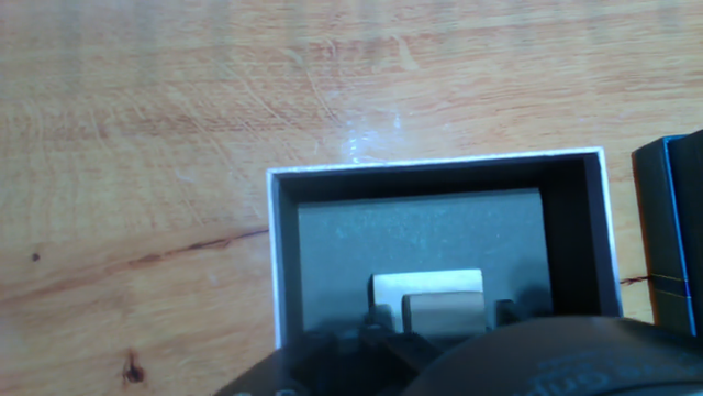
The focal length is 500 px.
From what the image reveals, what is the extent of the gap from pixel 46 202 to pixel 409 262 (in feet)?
0.693

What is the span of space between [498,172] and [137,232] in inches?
7.98

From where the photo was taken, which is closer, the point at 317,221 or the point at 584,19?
the point at 317,221

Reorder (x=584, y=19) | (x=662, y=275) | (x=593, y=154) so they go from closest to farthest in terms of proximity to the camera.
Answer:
1. (x=593, y=154)
2. (x=662, y=275)
3. (x=584, y=19)

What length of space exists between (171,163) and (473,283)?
0.184m

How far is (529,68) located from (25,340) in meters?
0.331

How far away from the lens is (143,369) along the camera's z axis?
0.915 ft

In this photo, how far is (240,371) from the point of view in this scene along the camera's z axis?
27.9cm

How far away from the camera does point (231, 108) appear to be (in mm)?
295

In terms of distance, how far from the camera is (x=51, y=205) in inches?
11.33

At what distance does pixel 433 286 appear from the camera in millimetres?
229

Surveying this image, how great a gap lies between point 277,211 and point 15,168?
17.7 cm

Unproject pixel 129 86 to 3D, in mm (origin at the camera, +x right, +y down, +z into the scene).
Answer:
(-136, -67, 296)

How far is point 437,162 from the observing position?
21.7 centimetres

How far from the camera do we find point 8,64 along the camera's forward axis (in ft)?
0.972

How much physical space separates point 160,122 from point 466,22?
0.631 ft

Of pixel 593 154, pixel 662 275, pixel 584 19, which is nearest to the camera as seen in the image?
pixel 593 154

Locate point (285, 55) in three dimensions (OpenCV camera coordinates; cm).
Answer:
(-4.4, -8.7, 29.9)

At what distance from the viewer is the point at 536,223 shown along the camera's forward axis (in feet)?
0.928

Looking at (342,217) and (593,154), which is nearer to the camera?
(593,154)

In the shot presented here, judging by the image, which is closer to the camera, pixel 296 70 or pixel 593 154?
pixel 593 154

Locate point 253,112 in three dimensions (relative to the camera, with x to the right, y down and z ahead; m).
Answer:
(-0.063, -0.052, 0.295)

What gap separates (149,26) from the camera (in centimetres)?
30.0
